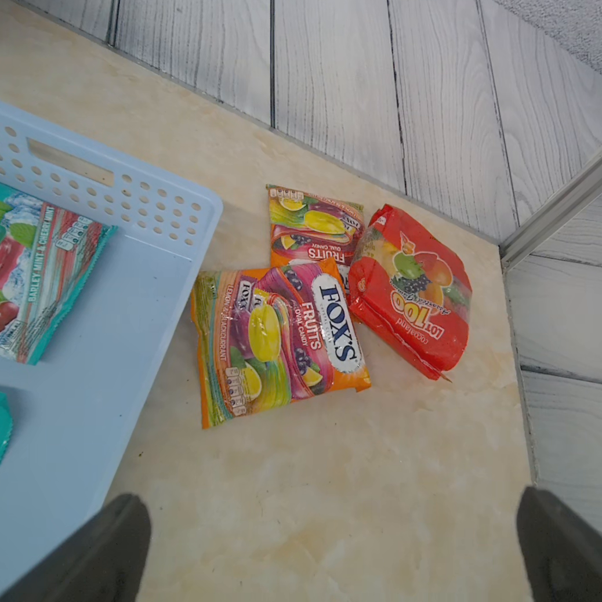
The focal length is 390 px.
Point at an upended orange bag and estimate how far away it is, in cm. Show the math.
Pixel: (410, 286)
Edges: (358, 247), (467, 336)
Size in the image = sqrt((467 - 358)^2 + (336 - 247)^2) = 141 px
Actual size ≈ 14.6 cm
Depth = focal length * actual size / size in the image = 390 * 14.6 / 141 = 40.4 cm
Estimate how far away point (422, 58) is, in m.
0.48
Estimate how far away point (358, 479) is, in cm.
34.6
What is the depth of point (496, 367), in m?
0.49
